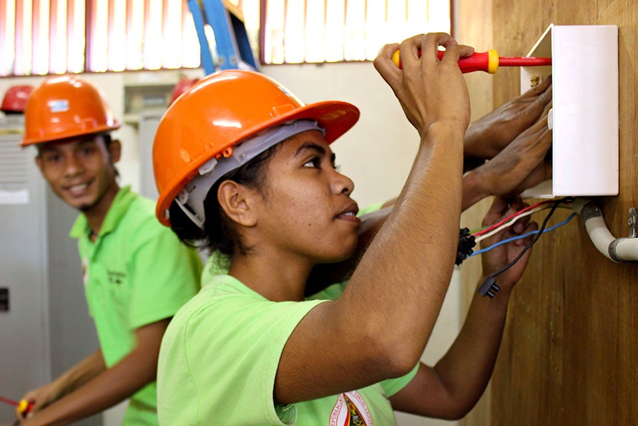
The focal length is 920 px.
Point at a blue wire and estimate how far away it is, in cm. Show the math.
Position in the image: (522, 235)
Edge pixels: (469, 255), (575, 214)
Size in pixels = sqrt((575 - 469)^2 + (255 - 214)^2) = 114 px
Real size: about 16.2 cm
Depth = focal length * real size / size in pixels = 920 * 16.2 / 114 = 130.7 cm
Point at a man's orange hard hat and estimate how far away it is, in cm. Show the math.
Position in the image: (66, 111)
Edge pixels: (24, 117), (107, 104)
Size in pixels = sqrt((107 - 24)^2 + (117 - 104)^2) = 84 px
Real size: about 19.5 cm
Depth = focal length * real size / size in pixels = 920 * 19.5 / 84 = 213.6 cm
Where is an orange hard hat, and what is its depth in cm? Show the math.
Position in the image: (228, 125)
Edge pixels: (153, 155), (348, 103)
Size in pixels = sqrt((348 - 153)^2 + (155 - 103)^2) = 202 px
Real size: about 30.9 cm
Depth = focal length * real size / size in pixels = 920 * 30.9 / 202 = 140.7 cm
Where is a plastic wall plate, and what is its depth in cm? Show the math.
Position in the image: (580, 109)
Edge pixels: (577, 25), (583, 196)
Size in pixels = sqrt((583 - 577)^2 + (196 - 25)^2) = 171 px
Real size: about 21.3 cm
Depth = focal length * real size / size in pixels = 920 * 21.3 / 171 = 114.6 cm
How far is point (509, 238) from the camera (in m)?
1.35
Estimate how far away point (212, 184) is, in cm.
140.9
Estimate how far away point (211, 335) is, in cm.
118.5
